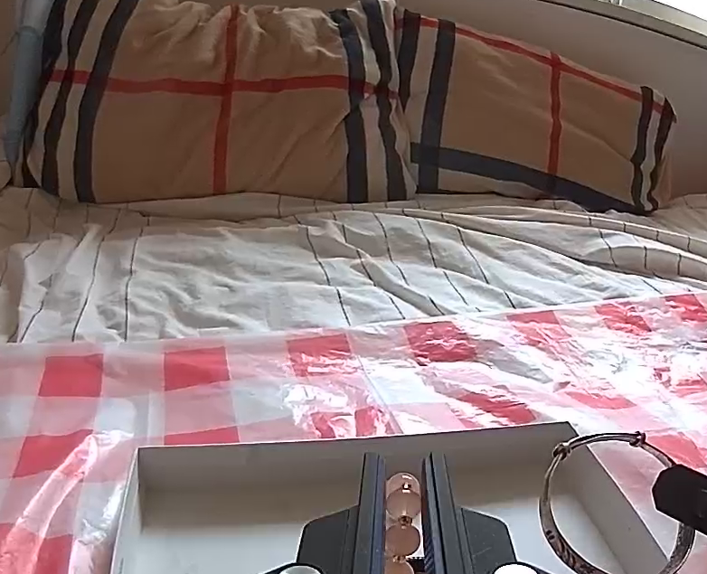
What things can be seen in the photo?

Plaid pillows, striped bedding, a checkered sheet, a white tray, pink beads, a bangle

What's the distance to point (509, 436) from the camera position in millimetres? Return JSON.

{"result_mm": 355}

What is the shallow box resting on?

A red and white checkered plastic sheet

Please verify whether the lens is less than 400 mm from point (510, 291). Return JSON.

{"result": false}

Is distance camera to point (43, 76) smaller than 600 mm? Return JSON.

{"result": false}

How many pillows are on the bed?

There are two pillows.

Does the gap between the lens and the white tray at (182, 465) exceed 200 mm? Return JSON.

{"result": true}

